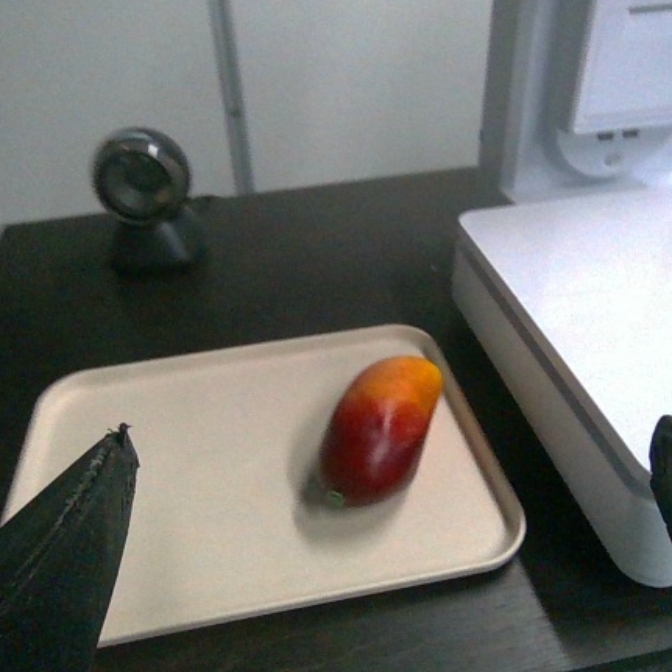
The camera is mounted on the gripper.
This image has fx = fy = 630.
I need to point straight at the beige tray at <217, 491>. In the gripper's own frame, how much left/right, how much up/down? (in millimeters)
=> 80 millimeters to the left, 227 millimeters down
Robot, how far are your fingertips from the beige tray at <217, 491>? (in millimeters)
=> ~318 millimeters
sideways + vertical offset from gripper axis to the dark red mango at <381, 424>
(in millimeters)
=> 21 millimeters to the right, 168 millimeters down
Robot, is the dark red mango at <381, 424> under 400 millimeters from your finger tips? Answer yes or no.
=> Yes
